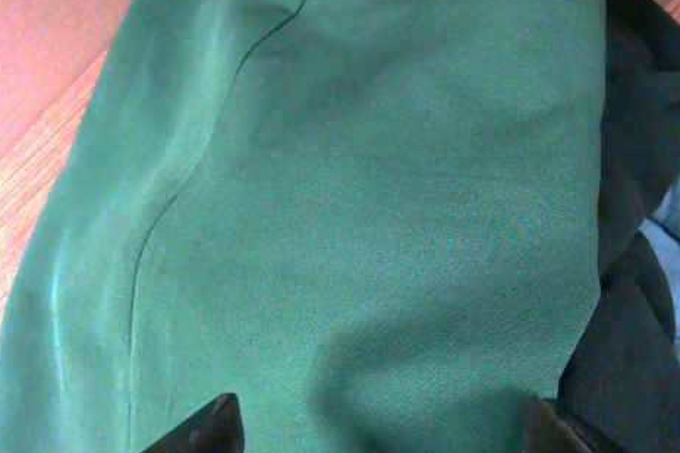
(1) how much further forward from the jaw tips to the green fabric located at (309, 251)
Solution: 76 millimeters.
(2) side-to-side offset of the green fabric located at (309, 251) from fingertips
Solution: Left: 30 millimeters.
